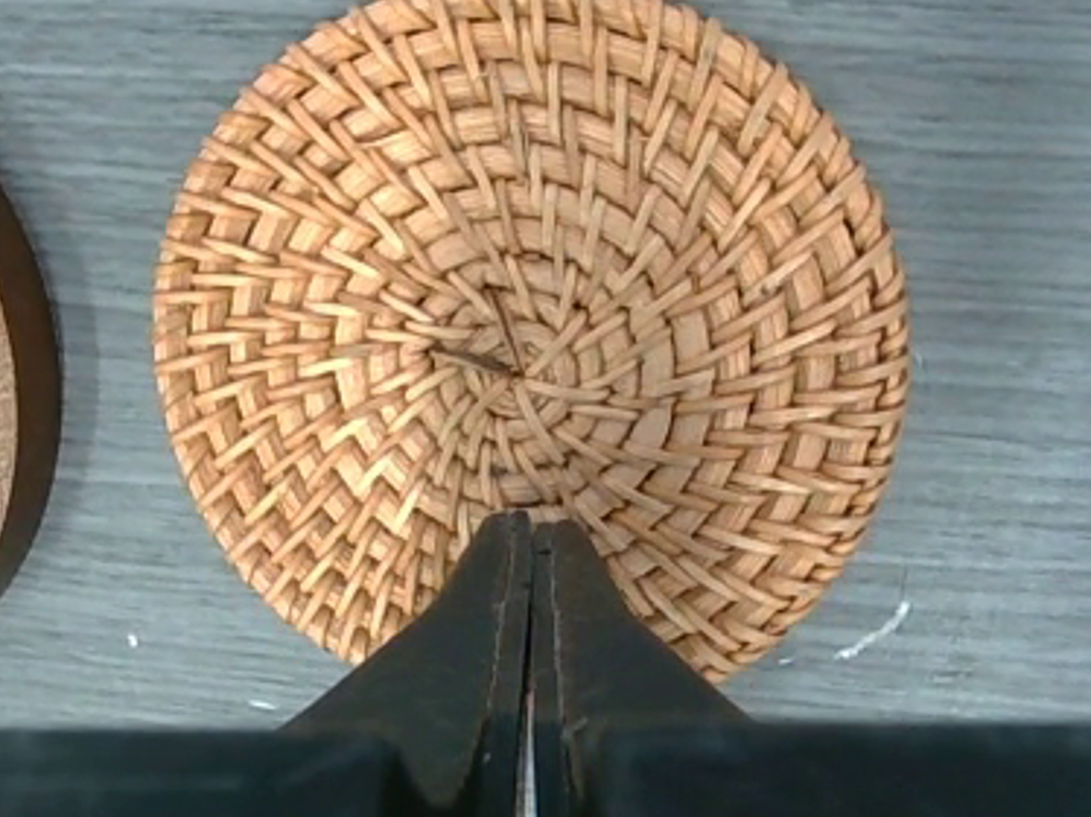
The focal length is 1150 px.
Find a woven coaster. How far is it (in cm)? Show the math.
Position in the image: (535, 246)
Endpoints: (155, 306), (904, 336)
Span in the image = √((904 - 155)² + (336 - 306)²) = 750 px
Physical span ≈ 9.6 cm
Distance = focal length · physical span / span in the image = 1150 · 9.6 / 750 = 14.7 cm
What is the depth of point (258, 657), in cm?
16.7
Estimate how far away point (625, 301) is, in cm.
14.4
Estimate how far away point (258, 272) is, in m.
0.149
